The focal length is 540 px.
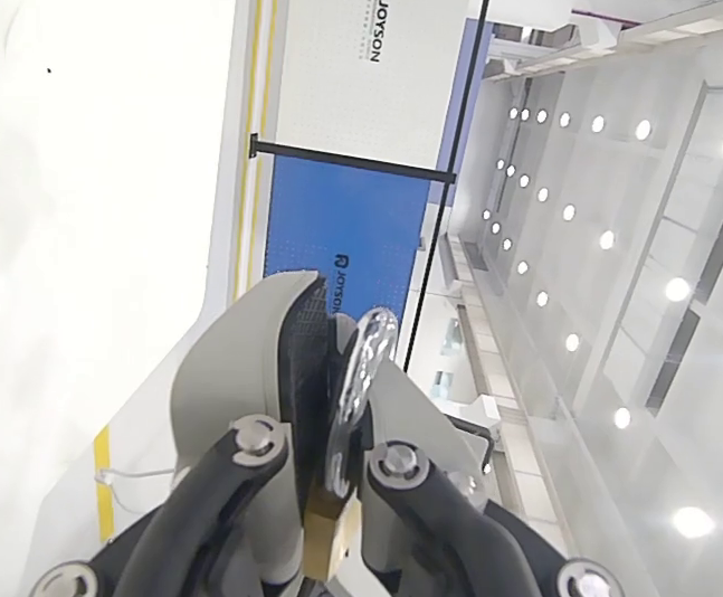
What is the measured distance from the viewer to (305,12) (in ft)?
9.285

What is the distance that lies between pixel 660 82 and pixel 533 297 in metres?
4.430

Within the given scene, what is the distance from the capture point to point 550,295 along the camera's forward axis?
1070.0 cm

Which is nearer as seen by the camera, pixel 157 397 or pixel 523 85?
pixel 157 397

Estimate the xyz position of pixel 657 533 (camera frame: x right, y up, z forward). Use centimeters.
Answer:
(445.1, -352.4, 782.6)

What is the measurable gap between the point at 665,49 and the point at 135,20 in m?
11.740

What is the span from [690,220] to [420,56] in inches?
304.84

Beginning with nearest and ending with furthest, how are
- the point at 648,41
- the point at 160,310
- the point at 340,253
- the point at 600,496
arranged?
the point at 160,310 → the point at 340,253 → the point at 600,496 → the point at 648,41

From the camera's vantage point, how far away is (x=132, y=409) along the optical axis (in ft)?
7.103

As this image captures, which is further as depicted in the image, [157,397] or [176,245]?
[157,397]

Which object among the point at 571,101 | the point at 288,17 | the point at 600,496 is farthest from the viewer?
the point at 571,101

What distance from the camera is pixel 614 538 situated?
8.264 m

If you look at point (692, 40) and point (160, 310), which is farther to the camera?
point (692, 40)

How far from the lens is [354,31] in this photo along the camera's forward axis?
282.9 cm

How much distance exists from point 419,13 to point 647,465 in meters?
7.991

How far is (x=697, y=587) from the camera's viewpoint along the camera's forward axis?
7127mm

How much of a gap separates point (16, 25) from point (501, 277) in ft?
39.217

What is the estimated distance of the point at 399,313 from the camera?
3376mm

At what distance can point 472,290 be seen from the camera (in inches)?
443.03

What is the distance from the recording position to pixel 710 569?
7046 mm

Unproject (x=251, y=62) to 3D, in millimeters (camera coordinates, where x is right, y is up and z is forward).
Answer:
(-578, 1245, 2845)

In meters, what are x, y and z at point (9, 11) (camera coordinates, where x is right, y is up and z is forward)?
(-0.163, 0.133, 0.241)

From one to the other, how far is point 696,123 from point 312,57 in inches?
339.70
